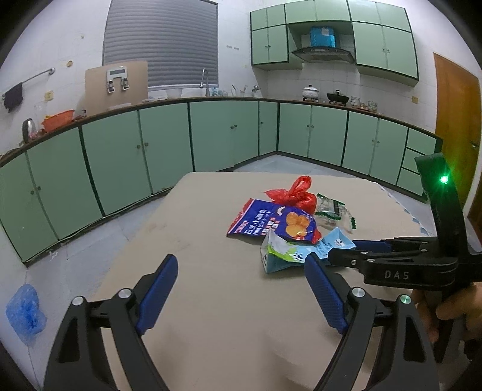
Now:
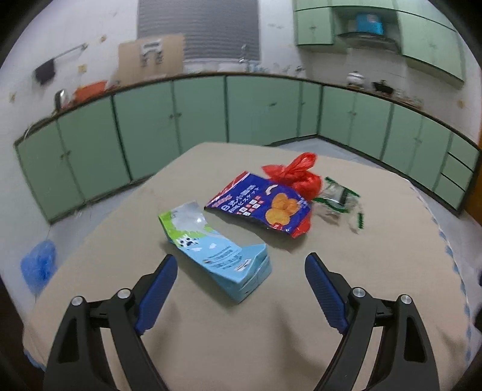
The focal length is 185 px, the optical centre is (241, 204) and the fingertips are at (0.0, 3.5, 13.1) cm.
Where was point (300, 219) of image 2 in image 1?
[313, 229]
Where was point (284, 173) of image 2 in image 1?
[288, 196]
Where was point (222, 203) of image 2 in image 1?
[243, 228]
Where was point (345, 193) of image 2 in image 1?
[336, 204]
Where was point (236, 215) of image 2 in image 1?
[261, 235]
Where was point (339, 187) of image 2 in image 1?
[330, 200]
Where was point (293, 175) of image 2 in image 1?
[295, 196]
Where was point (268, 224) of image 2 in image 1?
[291, 237]
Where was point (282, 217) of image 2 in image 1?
[300, 230]
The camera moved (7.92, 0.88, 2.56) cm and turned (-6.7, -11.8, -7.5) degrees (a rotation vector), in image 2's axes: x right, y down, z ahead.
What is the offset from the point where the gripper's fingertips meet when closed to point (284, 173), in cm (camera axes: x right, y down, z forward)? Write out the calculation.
Same point in image 1: (288, 196)
Lens distortion: small
Without the rotation = (288, 196) rotated by (6.7, 11.8, 7.5) degrees = (334, 182)
Parallax in x = 334 - 284 = 50 px
Pixels from centre = 334 - 241 = 93 px
Depth = (focal length · move right - pixels from centre · move ahead) / parallax = (185 · 7.92 - 93 · 2.56) / 50 = (1465.2 - 238.08) / 50 = 1227.12 / 50 = 24.5 cm
Right of the camera ≈ 5.9 cm
Down from the camera ≈ -4.3 cm
From the fingertips = (right, down, depth) - fingertips = (5.9, -4.3, 24.5) - (0.0, 3.5, 13.1) = (5.9, -7.8, 11.4) cm
If I closed now, would that point be between the fingertips? no
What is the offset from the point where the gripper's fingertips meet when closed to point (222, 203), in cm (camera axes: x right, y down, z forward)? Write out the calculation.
Same point in image 1: (243, 228)
Lens distortion: small
Without the rotation = (243, 228) rotated by (6.7, 11.8, 7.5) degrees = (280, 209)
Parallax in x = 280 - 222 = 58 px
Pixels from centre = 280 - 241 = 39 px
Depth = (focal length · move right - pixels from centre · move ahead) / parallax = (185 · 7.92 - 39 · 2.56) / 58 = (1465.2 - 99.84) / 58 = 1365.36 / 58 = 23.5 cm
Right of the camera = (x - centre x) · depth / focal length = (222 - 241) · 23.5 / 185 = -2.4 cm
Down from the camera = (y - centre y) · depth / focal length = (203 - 204) · 23.5 / 185 = -0.1 cm
From the fingertips = (right, down, depth) - fingertips = (-2.4, -0.1, 23.5) - (0.0, 3.5, 13.1) = (-2.4, -3.6, 10.4) cm
If I closed now, would that point be between the fingertips? no
